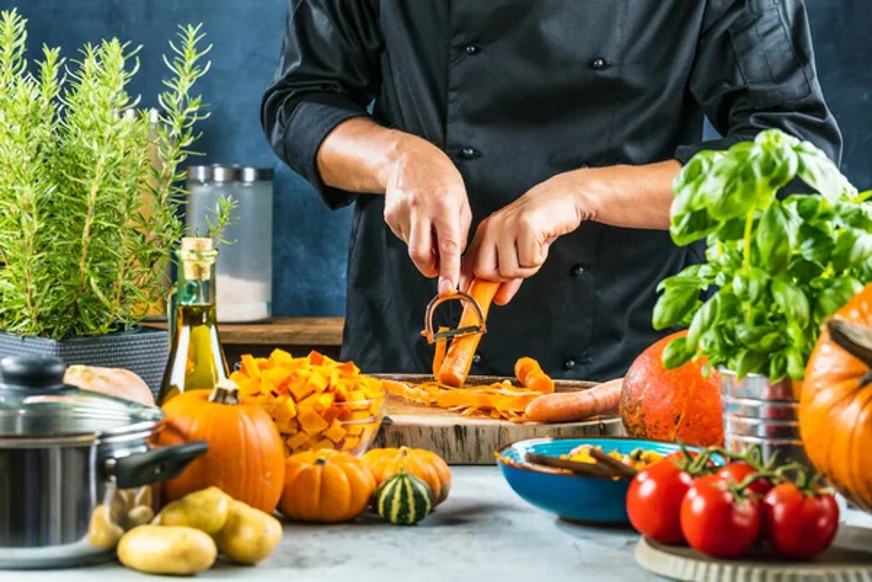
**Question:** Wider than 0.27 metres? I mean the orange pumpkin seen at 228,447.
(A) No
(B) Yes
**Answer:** (A)

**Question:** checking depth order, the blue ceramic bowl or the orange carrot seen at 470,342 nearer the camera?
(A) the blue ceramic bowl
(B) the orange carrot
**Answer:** (A)

